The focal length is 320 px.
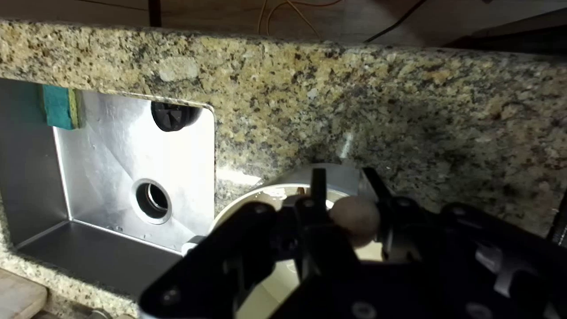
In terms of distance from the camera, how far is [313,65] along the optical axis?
1.185 feet

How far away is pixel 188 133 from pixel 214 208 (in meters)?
0.222

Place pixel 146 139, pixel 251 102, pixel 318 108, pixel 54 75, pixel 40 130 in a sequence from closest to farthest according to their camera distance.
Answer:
1. pixel 318 108
2. pixel 251 102
3. pixel 54 75
4. pixel 146 139
5. pixel 40 130

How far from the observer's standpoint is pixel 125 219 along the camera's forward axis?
2.562 ft

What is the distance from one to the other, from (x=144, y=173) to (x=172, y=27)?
0.868 meters

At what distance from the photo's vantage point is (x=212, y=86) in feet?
1.354

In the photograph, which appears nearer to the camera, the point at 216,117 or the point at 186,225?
the point at 216,117

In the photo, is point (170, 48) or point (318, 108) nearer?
point (318, 108)

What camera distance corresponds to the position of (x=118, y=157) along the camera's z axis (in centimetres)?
72.9

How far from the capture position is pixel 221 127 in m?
0.426

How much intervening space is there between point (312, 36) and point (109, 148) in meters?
0.772

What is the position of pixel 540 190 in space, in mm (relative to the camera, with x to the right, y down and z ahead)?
(253, 30, 322)

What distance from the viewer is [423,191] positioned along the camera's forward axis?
362 mm

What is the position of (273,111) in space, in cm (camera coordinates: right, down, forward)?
(-1.4, -5.9, 39.4)

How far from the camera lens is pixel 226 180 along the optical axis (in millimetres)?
449

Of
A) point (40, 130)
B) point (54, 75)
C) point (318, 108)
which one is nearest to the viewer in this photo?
point (318, 108)

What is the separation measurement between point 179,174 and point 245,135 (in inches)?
12.54

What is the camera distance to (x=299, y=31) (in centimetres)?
116.7

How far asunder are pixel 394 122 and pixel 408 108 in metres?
0.020

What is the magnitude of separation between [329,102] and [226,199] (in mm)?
201

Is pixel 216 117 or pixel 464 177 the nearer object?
pixel 464 177

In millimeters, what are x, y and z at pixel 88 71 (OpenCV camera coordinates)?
(-288, -130, 475)

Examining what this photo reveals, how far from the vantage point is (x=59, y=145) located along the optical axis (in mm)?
779
